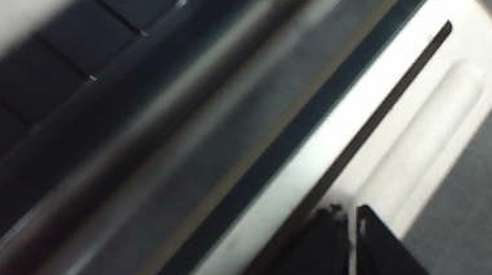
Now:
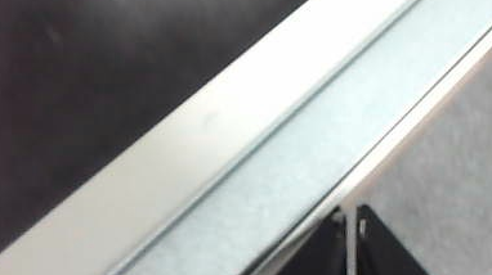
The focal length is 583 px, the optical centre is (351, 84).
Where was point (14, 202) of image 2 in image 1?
out of view
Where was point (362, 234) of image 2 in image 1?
on the gripper
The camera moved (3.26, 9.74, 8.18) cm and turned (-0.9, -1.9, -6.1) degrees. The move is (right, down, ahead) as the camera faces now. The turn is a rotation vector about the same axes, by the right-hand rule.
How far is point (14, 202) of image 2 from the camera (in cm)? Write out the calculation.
In image 1: out of view, so can't triangulate
Estimated depth ≈ 17.7 cm
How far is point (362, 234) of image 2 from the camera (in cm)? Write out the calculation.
In image 1: it moves with the camera, so can't triangulate
Estimated depth ≈ 10.4 cm
